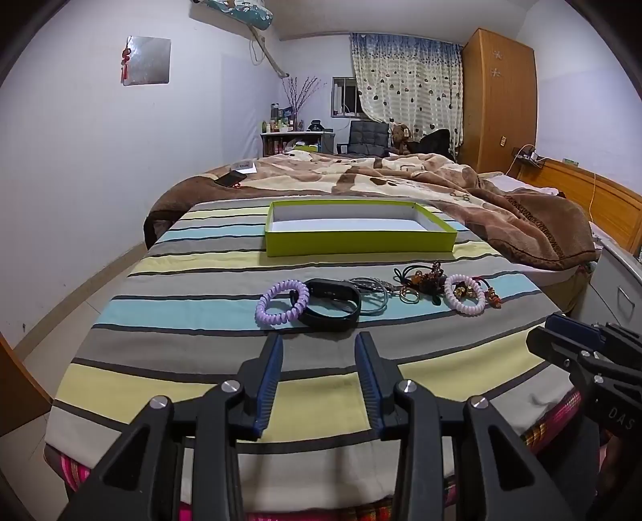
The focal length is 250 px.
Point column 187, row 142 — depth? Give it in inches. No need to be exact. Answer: Depth: 59 inches.
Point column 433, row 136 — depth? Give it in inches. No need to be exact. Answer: Depth: 85 inches.
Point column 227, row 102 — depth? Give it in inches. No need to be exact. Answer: Depth: 68 inches.
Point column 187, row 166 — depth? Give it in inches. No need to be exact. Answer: Depth: 62 inches.
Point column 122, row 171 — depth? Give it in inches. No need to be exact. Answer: Depth: 41 inches.
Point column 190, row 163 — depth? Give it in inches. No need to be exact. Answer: Depth: 63 inches.
